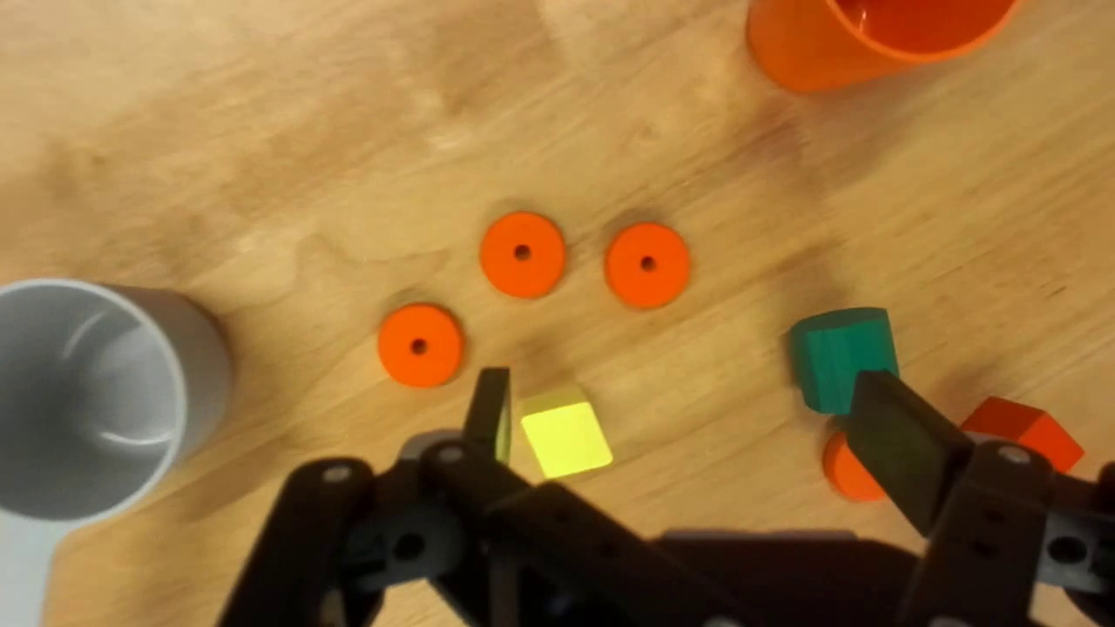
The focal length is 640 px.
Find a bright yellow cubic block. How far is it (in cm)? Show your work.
Location: (567, 441)
Edges: (547, 393), (580, 471)
Span in the image = sqrt((580 - 547)**2 + (471 - 393)**2) = 85 px
True span ~ 3.6 cm
Distance from the camera = focal length * true span / span in the image = 640 * 3.6 / 85 = 27.1 cm
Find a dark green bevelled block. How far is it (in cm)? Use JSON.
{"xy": [841, 340], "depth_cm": 26.3}
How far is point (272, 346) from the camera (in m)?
0.281
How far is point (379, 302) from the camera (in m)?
0.283
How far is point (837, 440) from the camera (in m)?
0.300
